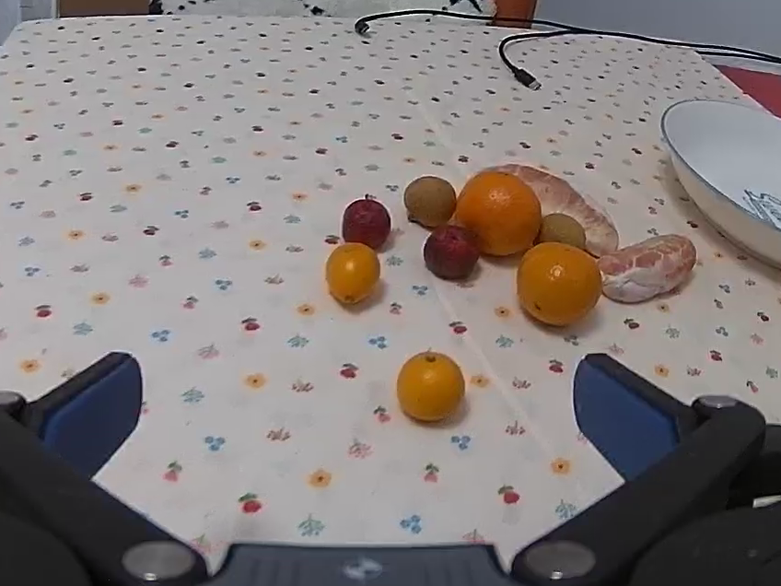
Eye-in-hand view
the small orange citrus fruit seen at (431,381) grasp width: 25 mm
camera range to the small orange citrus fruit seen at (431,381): 242 mm
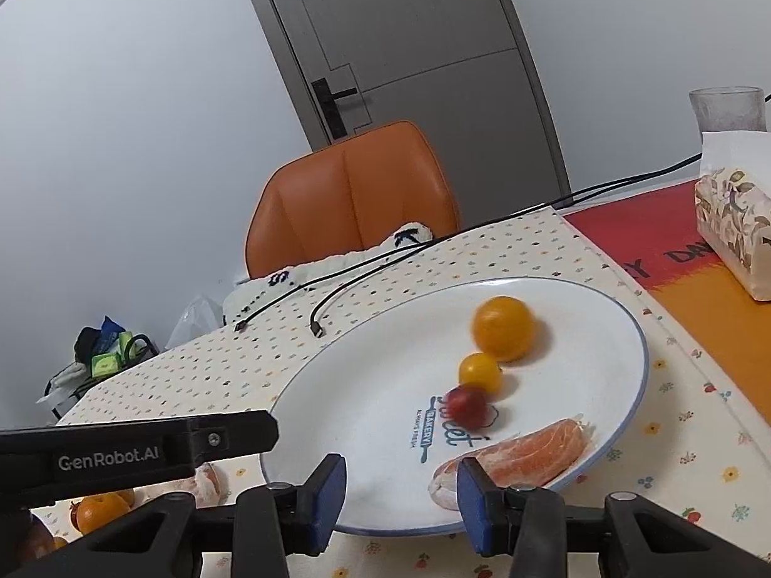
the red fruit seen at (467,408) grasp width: 23 mm
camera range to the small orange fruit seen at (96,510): 252 mm
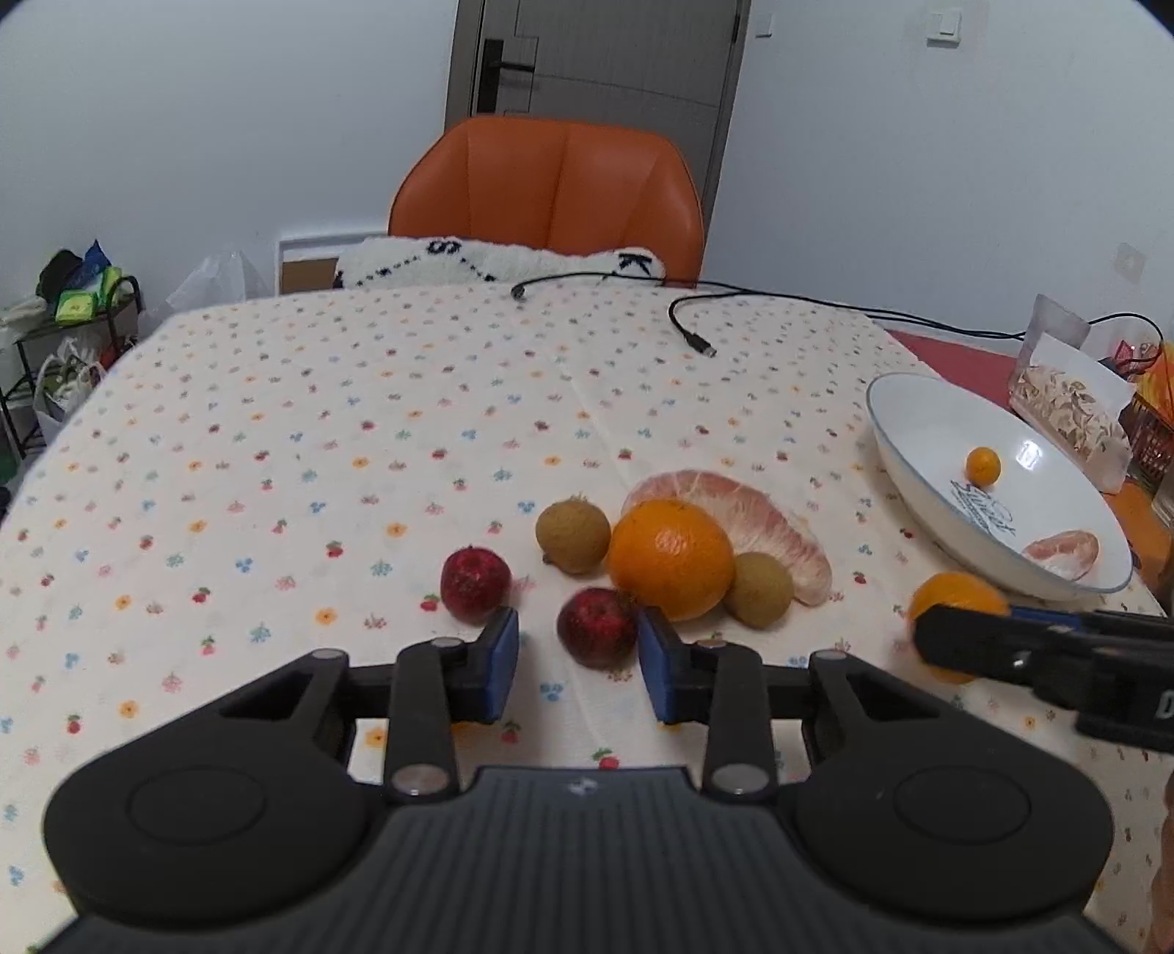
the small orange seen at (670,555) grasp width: 43 mm
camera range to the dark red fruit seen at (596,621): 162 mm
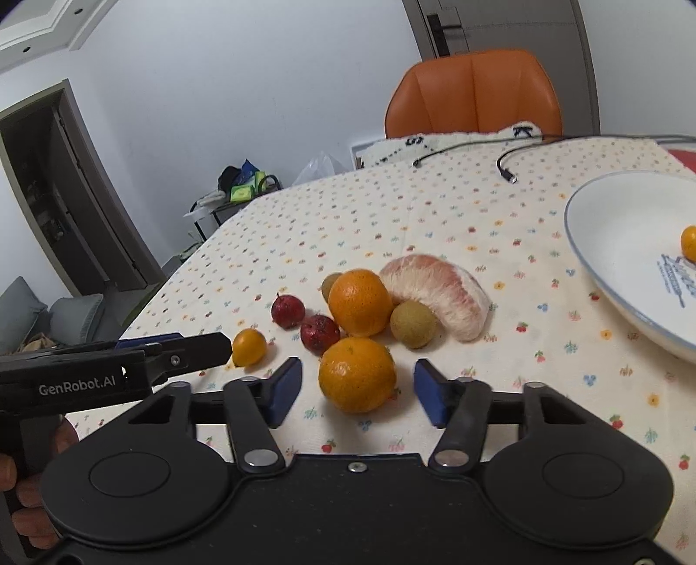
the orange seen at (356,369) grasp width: 37 mm
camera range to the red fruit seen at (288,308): 230 mm
